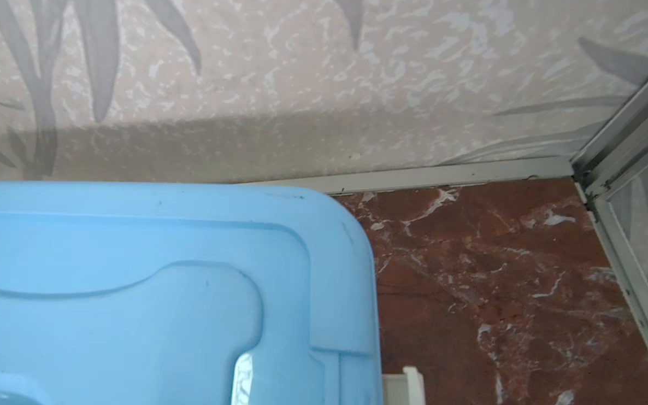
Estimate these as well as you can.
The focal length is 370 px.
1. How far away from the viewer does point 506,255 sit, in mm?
approx. 366 mm
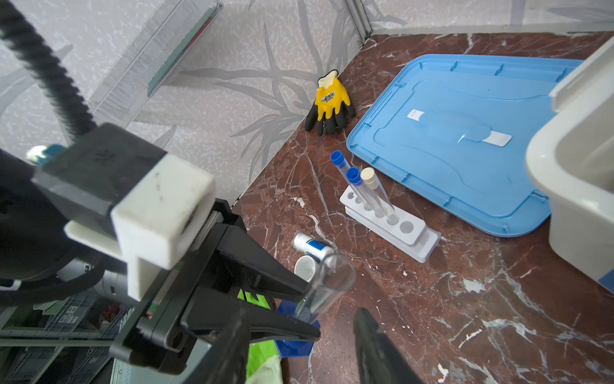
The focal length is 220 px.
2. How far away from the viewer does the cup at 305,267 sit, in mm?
approx. 393 mm
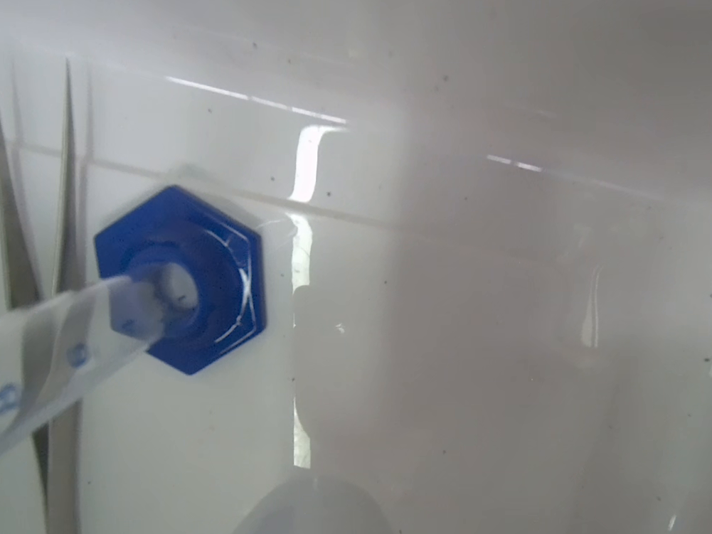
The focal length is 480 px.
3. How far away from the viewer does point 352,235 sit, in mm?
approx. 123 mm
